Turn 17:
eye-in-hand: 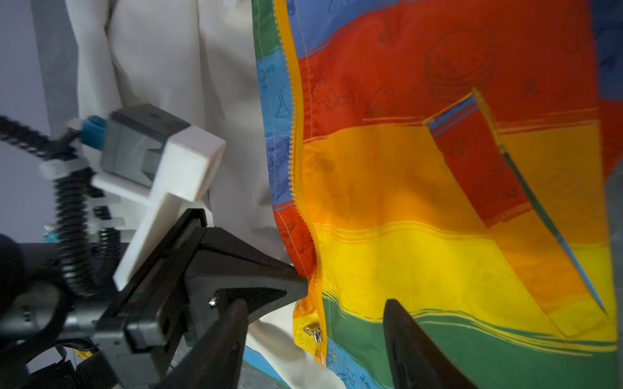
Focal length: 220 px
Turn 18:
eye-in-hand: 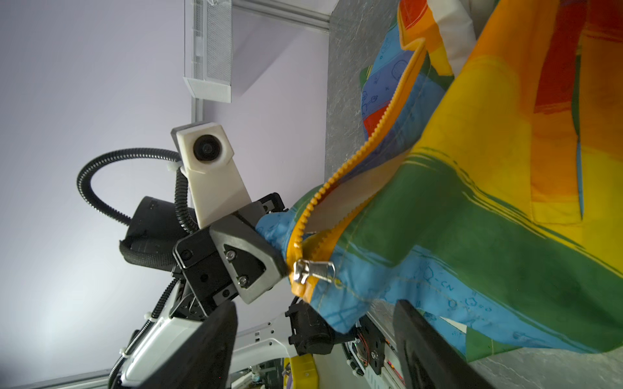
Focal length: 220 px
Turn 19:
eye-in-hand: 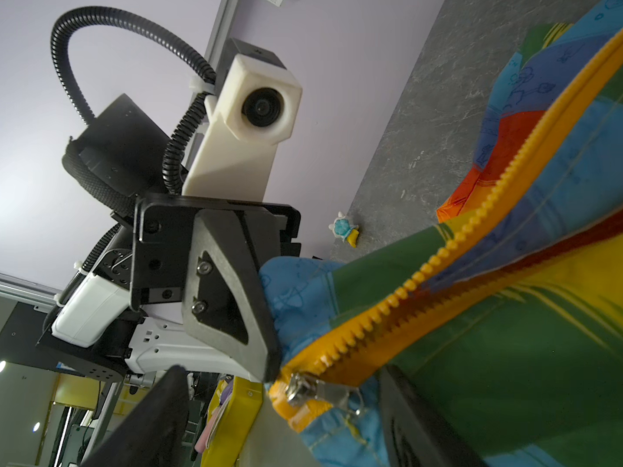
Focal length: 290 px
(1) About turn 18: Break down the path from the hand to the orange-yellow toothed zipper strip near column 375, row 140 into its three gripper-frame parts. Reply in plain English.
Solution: 0.038 m to the right, 0.053 m up and 0.065 m forward.
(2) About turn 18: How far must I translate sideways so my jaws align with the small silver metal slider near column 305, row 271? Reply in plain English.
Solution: 0.003 m to the left.
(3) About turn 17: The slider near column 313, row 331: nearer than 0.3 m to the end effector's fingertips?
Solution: yes
